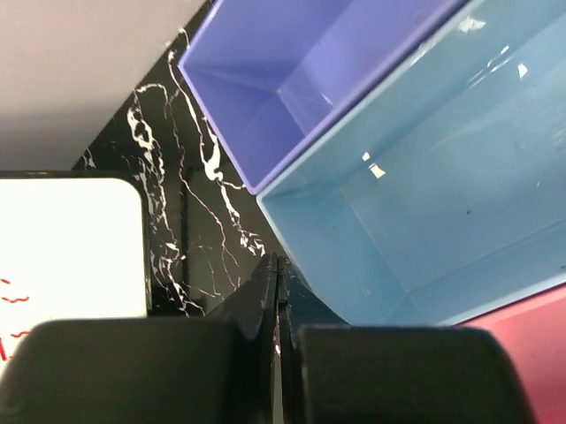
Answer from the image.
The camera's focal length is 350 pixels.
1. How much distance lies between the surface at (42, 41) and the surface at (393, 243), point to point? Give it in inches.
About 9.7 in.
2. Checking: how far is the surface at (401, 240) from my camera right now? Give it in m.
About 0.178 m.
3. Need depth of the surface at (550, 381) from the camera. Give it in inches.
Approximately 5.9 in.
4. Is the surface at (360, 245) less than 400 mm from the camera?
Yep.
